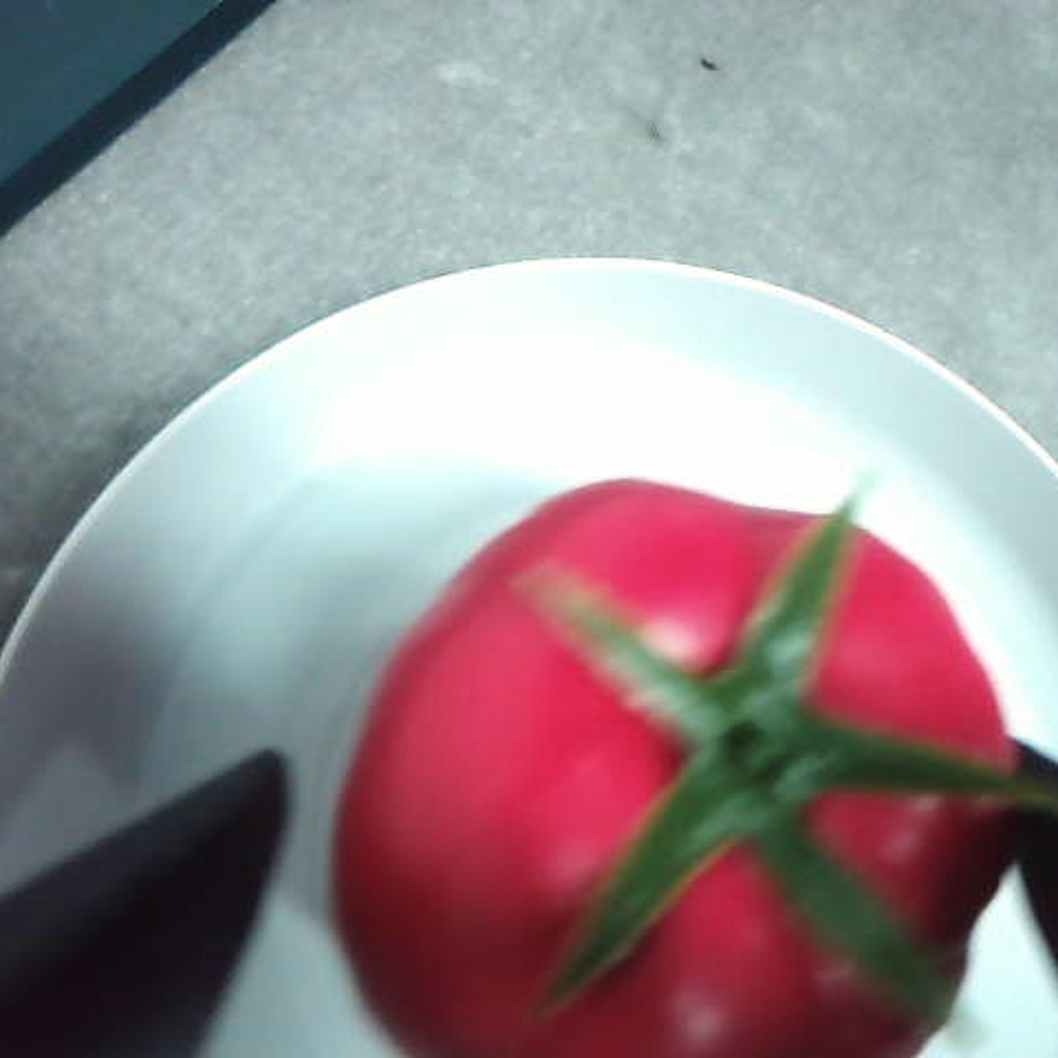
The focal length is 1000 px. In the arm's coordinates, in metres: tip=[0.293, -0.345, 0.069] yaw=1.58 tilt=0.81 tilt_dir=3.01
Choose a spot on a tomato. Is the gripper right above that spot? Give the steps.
Tomato: pixel (673, 772)
Where the gripper would land: (652, 770)
Gap right in the image ~ -0.003 m
Gap up in the image ~ -0.007 m
Image right, in the arm's axes = (cos(yaw), sin(yaw)) = (cos(1.58), sin(1.58)) = (-0.009, 1.000)
Image up, in the arm's axes = (-sin(yaw), cos(yaw)) = (-1.000, -0.009)
Move = gap right * image right + gap up * image up = -0.003 * (-0.009, 1.000) + (-0.007) * (-1.000, -0.009) = (0.007, -0.003) m
New position = tip + move = (0.293, -0.345) + (0.007, -0.003) = (0.300, -0.348) m
Distance to move = sqrt(0.007**2 + (-0.003)**2) = 0.008 m
Lined up (within 0.02 m)? 0.008 < 0.02, so yes
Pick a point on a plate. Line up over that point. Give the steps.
Plate: pixel (477, 375)
Where the gripper would land: (652, 770)
Gap right in the image ~ -0.026 m
Gap up in the image ~ 0.074 m
Image right, in the arm's axes = (cos(yaw), sin(yaw)) = (cos(1.58), sin(1.58)) = (-0.009, 1.000)
Image up, in the arm's axes = (-sin(yaw), cos(yaw)) = (-1.000, -0.009)
Move = gap right * image right + gap up * image up = -0.026 * (-0.009, 1.000) + 0.074 * (-1.000, -0.009) = (-0.074, -0.027) m
New position = tip + move = (0.293, -0.345) + (-0.074, -0.027) = (0.219, -0.372) m
Distance to move = sqrt((-0.074)**2 + (-0.027)**2) = 0.079 m
Lined up already (within 0.02 m)? 0.079 >= 0.02, so no
